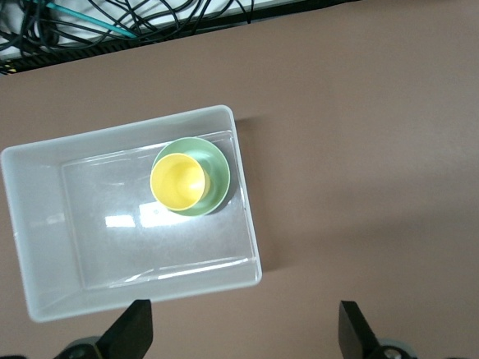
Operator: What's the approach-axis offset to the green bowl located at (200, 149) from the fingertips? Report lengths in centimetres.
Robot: 31.6 centimetres
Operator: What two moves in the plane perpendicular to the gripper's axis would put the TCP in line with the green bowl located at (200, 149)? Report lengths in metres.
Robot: left: 0.087 metres; up: 0.110 metres
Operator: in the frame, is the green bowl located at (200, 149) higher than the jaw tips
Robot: yes
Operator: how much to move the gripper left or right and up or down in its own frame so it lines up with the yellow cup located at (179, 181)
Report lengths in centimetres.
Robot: left: 11.0 centimetres; up: 6.2 centimetres
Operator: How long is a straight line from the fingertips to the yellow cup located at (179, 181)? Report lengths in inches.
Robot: 12.3 inches
